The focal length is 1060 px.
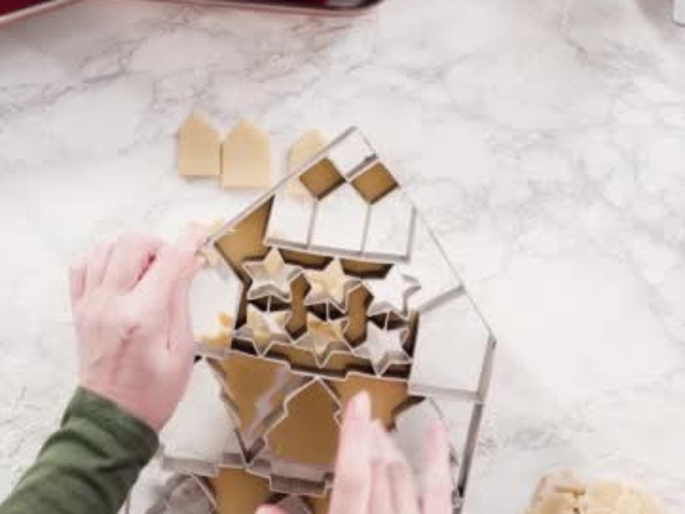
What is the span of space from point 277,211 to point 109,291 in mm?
146

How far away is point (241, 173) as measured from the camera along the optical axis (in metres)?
0.77

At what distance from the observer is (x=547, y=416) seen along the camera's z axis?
79 centimetres

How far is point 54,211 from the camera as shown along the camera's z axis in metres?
0.76

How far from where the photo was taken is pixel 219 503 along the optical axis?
729mm

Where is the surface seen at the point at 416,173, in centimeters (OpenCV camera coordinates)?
(5, -6, 79)

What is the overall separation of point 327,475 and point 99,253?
21cm

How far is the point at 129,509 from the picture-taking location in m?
0.76

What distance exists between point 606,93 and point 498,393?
0.77 feet

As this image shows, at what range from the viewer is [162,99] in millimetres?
768

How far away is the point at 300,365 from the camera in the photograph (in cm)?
66

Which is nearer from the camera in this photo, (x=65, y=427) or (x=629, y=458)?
(x=65, y=427)

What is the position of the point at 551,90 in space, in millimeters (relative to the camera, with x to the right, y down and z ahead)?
(154, -124, 796)

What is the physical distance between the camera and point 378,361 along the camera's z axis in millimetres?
682

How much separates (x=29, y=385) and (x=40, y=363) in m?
0.02

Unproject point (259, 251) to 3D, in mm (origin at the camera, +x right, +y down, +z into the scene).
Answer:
(-51, -4, 652)

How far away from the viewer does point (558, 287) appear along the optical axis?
0.80 metres

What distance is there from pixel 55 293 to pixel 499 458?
0.35 metres

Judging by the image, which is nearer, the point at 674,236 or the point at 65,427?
the point at 65,427

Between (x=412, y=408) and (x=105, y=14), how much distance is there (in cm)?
36
